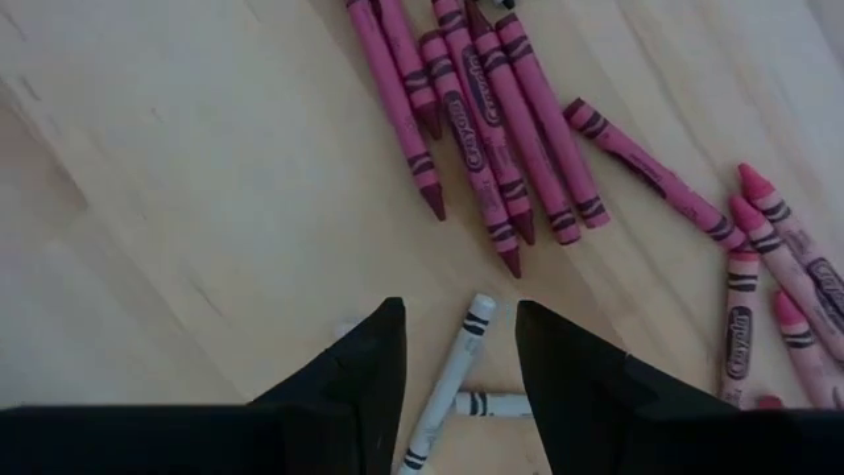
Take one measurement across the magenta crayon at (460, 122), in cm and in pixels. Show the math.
True size: about 9.1 cm
Edge pixels: (428, 34), (518, 277)
Apparent size = sqrt((518 - 428)^2 + (277 - 34)^2) = 259 px
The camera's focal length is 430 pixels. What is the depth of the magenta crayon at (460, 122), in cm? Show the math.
Distance from the camera = focal length * true size / apparent size = 430 * 9.1 / 259 = 15.1 cm
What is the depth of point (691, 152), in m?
0.156
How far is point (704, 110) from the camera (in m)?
0.154
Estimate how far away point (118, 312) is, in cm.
16.7
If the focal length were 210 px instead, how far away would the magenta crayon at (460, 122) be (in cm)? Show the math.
Distance from the camera = focal length * true size / apparent size = 210 * 9.1 / 259 = 7.4 cm
